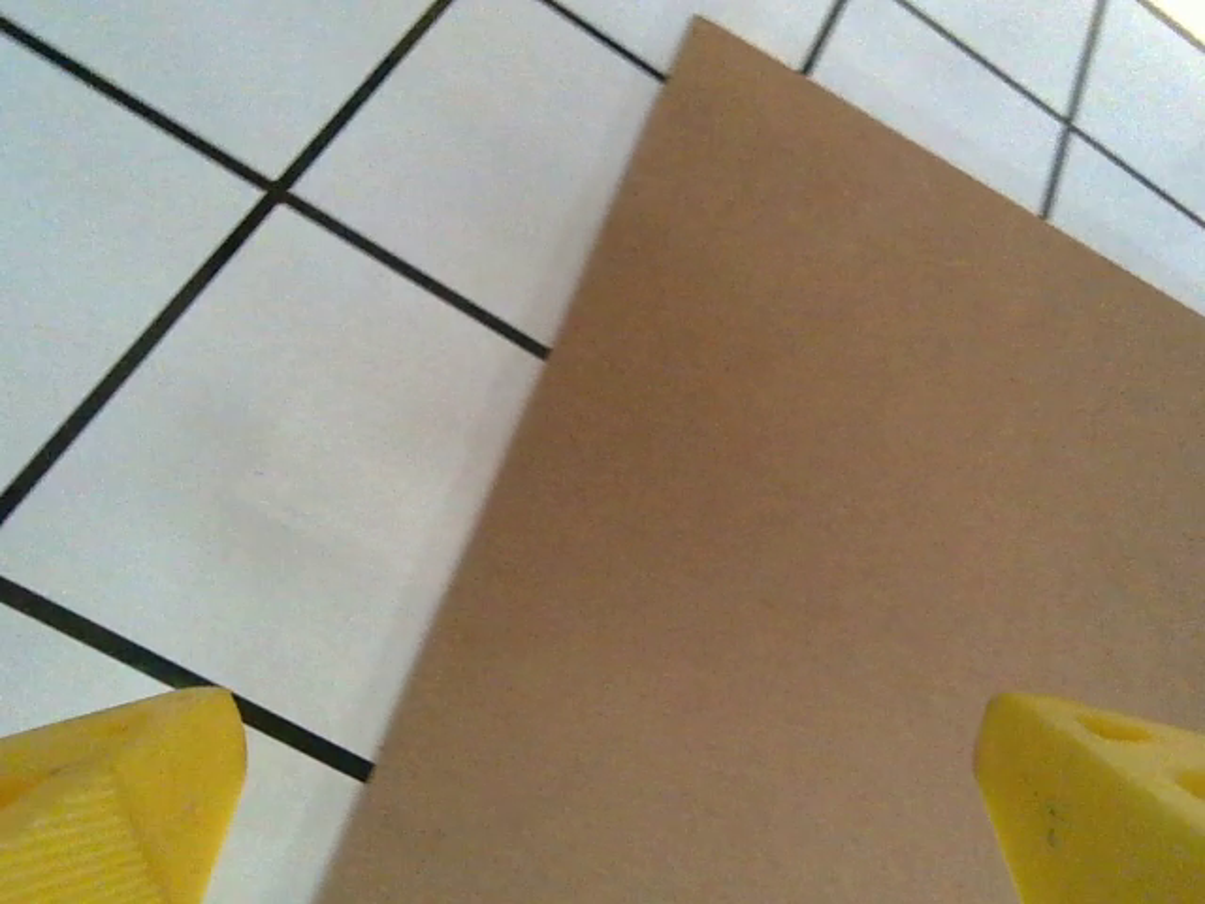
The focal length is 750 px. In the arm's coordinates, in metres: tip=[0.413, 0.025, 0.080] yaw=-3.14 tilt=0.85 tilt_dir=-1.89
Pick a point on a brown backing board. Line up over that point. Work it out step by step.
Brown backing board: pixel (855, 469)
Going straight down, the gripper lands at: (494, 721)
Gap right in the image ≈ 0.095 m
Gap up in the image ≈ 0.064 m
Image right, in the arm's axes = (cos(yaw), sin(yaw)) = (cos(-3.14), sin(-3.14)) = (-1.000, -0.002)
Image up, in the arm's axes = (-sin(yaw), cos(yaw)) = (0.002, -1.000)
Move = gap right * image right + gap up * image up = 0.095 * (-1.000, -0.002) + 0.064 * (0.002, -1.000) = (-0.095, -0.064) m
Goal = tip + move = (0.413, 0.025) + (-0.095, -0.064) = (0.318, -0.039) m
Distance to move = sqrt((-0.095)^2 + (-0.064)^2) = 0.115 m
Lined up to begin with (within 0.02 m)? 0.115 >= 0.02, so no
